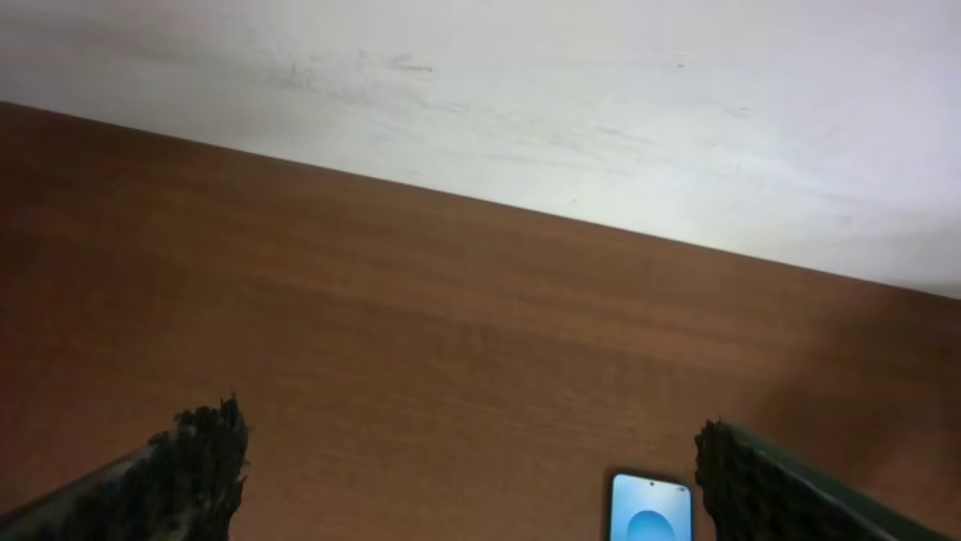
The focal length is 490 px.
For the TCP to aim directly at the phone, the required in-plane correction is 6 in right and 12 in down.
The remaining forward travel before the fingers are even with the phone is 9 in.
